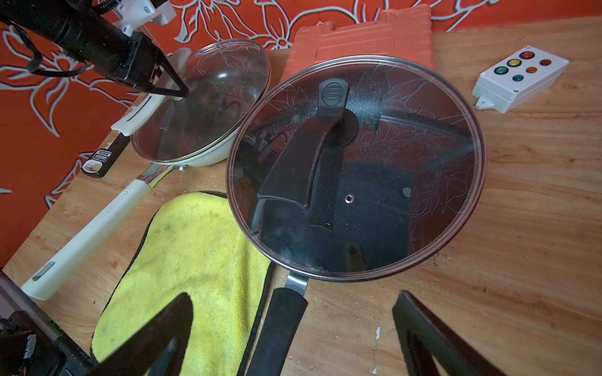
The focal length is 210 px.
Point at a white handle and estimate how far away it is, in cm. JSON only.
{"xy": [47, 281], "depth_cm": 25.0}
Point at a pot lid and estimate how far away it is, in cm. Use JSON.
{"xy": [224, 75], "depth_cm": 50.5}
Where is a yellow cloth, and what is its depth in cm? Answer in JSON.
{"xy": [197, 256], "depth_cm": 35.6}
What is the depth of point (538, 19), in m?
0.382
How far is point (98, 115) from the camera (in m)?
0.662
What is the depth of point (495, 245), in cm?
24.5
